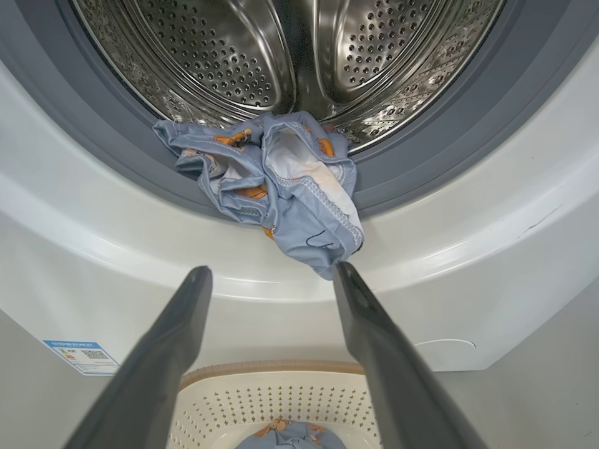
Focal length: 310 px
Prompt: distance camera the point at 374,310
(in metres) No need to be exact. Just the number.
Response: 0.08

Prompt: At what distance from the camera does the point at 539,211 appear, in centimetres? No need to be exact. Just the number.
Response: 24

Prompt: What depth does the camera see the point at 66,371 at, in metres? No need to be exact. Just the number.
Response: 0.42

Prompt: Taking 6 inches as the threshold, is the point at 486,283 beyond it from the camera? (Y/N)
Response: Y

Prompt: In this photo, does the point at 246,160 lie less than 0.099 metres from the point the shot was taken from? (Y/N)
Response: N

